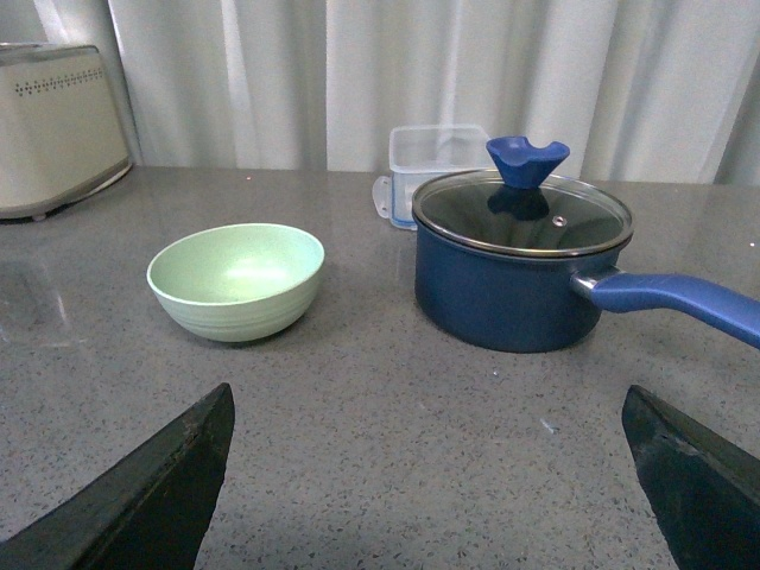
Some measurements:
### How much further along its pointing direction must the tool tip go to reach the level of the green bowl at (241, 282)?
29.6 cm

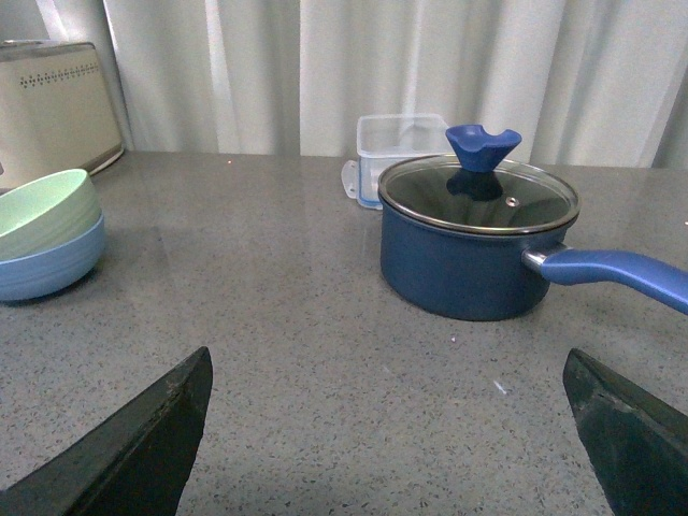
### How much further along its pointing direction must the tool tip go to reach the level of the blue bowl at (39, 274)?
22.5 cm

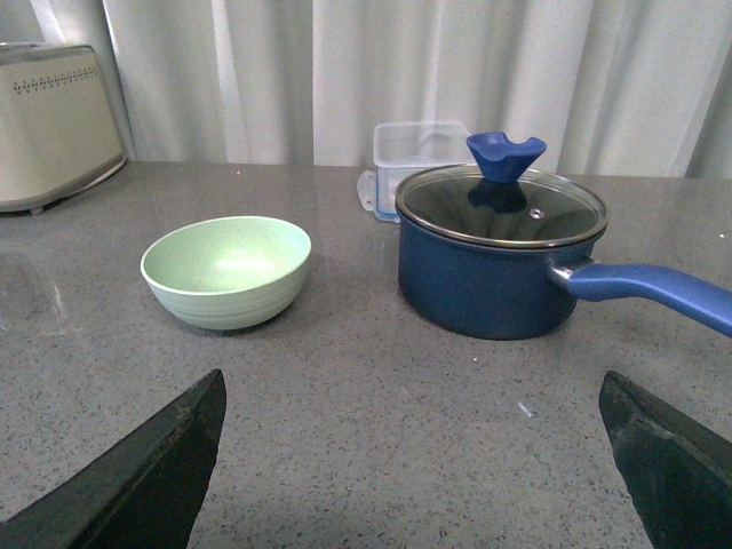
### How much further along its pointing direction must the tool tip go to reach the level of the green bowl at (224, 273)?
29.3 cm

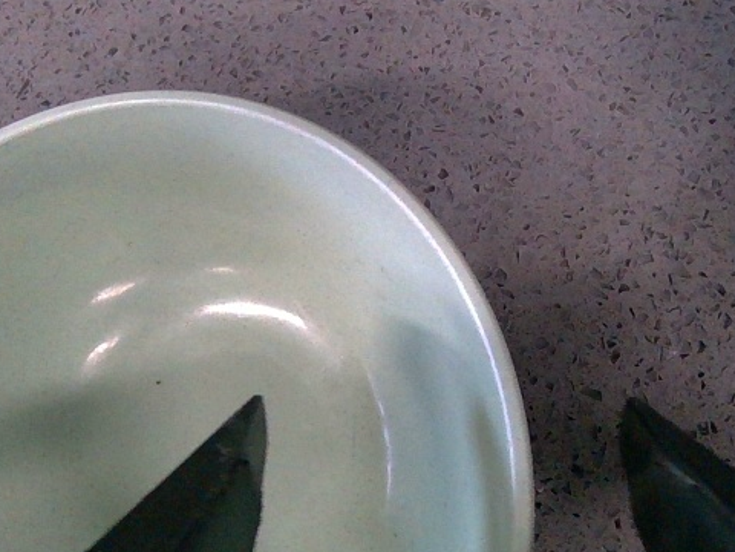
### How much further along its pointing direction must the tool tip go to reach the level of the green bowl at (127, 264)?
4.2 cm

